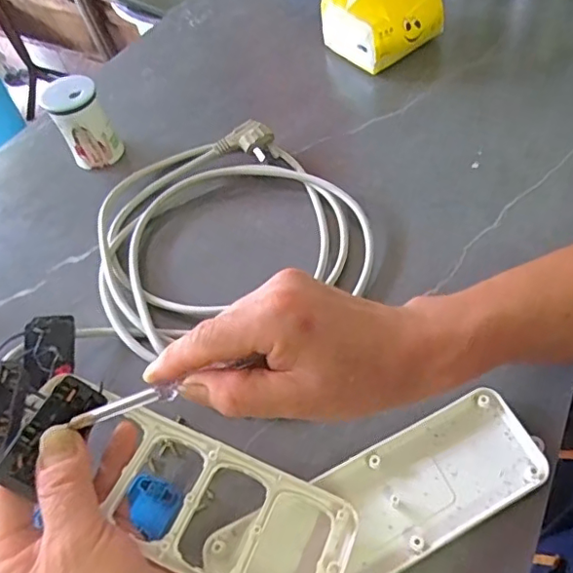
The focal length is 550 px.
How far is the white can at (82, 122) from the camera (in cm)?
54.4
